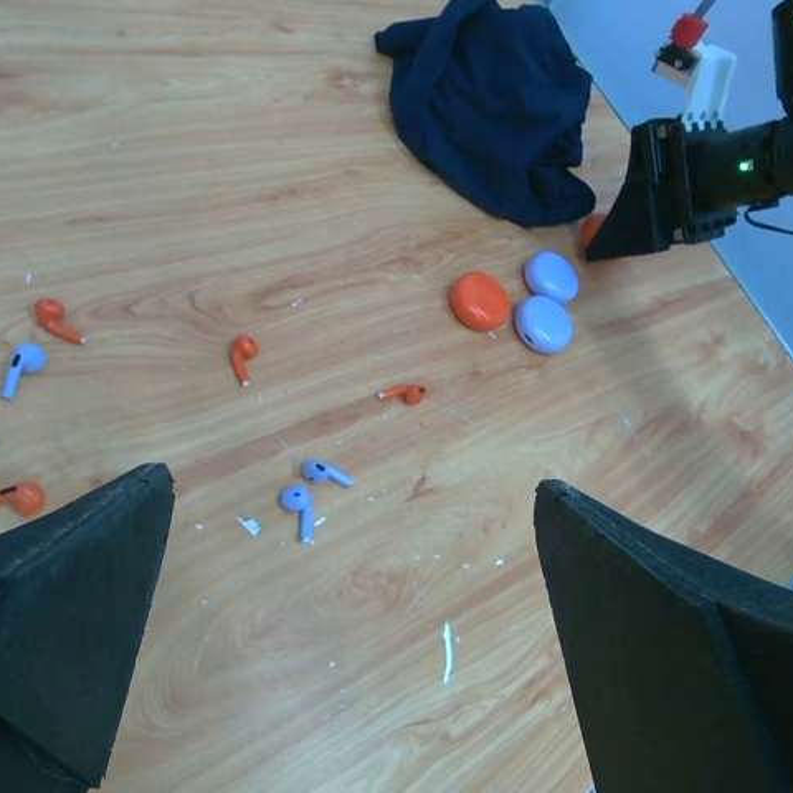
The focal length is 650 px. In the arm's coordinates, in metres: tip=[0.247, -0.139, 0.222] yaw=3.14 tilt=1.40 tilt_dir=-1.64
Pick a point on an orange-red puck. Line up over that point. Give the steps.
Orange-red puck: at (478, 298)
Spot straight below the gripper: (183, 630)
Error right in the picture ~ 0.180 m
Error up in the picture ~ 0.254 m
Picture right, in the arm's axes = (cos(yaw), sin(yaw)) = (cos(3.14), sin(3.14)) = (-1.000, 0.002)
Picture up, in the arm's axes = (-sin(yaw), cos(yaw)) = (-0.002, -1.000)
Move = error right * picture right + error up * picture up = 0.180 * (-1.000, 0.002) + 0.254 * (-0.002, -1.000) = (-0.181, -0.254) m
Goal = tip + move = (0.247, -0.139) + (-0.181, -0.254) = (0.066, -0.393) m
Length of the move = sqrt((-0.181)**2 + (-0.254)**2) = 0.312 m
Lined up before moving (within 0.02 m)? 0.312 >= 0.02, so no
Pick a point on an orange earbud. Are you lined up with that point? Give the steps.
Orange earbud: at (48, 309)
Spot straight below the gripper: (183, 630)
Error right in the picture ~ -0.101 m
Error up in the picture ~ 0.158 m
Picture right, in the arm's axes = (cos(yaw), sin(yaw)) = (cos(3.14), sin(3.14)) = (-1.000, 0.002)
Picture up, in the arm's axes = (-sin(yaw), cos(yaw)) = (-0.002, -1.000)
Move = error right * picture right + error up * picture up = -0.101 * (-1.000, 0.002) + 0.158 * (-0.002, -1.000) = (0.101, -0.158) m
Goal = tip + move = (0.247, -0.139) + (0.101, -0.158) = (0.348, -0.297) m
Length of the move = sqrt(0.101**2 + (-0.158)**2) = 0.188 m
Lined up (within 0.02 m)? 0.188 >= 0.02, so no
